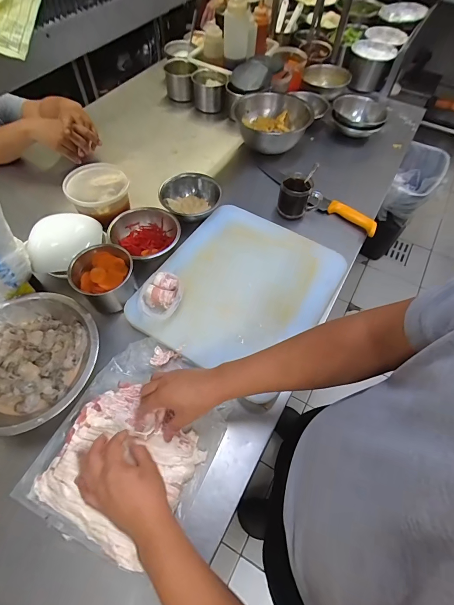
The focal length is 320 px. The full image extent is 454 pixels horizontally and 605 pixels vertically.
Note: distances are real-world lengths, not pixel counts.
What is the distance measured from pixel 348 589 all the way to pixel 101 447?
340 millimetres

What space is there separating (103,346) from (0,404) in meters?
0.189

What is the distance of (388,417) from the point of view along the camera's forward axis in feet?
0.997

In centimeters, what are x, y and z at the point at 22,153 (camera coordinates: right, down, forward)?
(-58.8, -42.8, 92.9)

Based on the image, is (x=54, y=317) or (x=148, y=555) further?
(x=54, y=317)

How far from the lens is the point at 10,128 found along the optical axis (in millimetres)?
852

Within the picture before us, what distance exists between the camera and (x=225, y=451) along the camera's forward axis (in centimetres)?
53.6

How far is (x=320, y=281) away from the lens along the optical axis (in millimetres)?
710

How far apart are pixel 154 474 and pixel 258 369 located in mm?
197

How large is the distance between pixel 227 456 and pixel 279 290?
13.61 inches

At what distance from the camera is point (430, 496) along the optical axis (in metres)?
0.216

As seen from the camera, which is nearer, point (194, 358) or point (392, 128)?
point (194, 358)

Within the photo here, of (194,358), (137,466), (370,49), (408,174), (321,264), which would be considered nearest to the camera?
(137,466)

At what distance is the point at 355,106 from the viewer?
1.071m

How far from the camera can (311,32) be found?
1319mm

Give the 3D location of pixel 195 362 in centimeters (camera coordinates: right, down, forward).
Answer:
(-5.9, 11.1, 59.6)

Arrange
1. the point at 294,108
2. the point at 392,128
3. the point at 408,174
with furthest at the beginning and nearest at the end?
1. the point at 408,174
2. the point at 392,128
3. the point at 294,108

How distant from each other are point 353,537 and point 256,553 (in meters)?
1.143

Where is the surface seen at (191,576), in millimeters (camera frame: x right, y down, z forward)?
(-38, 297, 348)

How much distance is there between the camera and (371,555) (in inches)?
9.97

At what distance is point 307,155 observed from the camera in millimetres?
1071

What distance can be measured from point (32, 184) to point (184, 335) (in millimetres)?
757

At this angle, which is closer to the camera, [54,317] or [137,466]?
[137,466]
